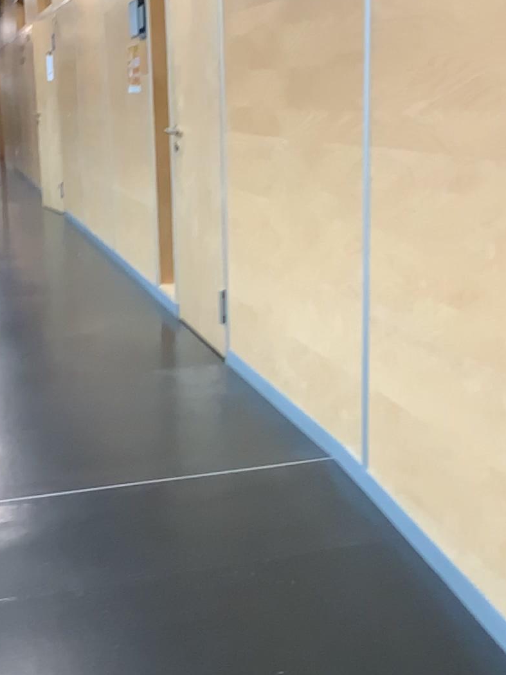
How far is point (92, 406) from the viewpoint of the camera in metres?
4.05

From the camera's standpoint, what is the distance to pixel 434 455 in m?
2.74

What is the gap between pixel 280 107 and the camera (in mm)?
3708

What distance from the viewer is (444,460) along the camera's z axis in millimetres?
2683

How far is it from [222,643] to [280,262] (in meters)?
1.75

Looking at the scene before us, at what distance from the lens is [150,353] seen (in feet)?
15.8

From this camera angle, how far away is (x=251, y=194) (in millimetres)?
4210

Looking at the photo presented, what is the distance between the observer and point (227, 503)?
320cm

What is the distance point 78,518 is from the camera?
307cm

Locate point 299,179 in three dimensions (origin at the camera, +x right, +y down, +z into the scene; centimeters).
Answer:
(17, -55, 357)

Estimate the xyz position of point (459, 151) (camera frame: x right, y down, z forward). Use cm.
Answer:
(50, -45, 245)

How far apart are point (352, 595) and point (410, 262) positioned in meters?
0.89

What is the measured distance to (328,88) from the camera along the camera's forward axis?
3207mm

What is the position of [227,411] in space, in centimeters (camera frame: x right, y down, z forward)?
(-10, 29, 404)
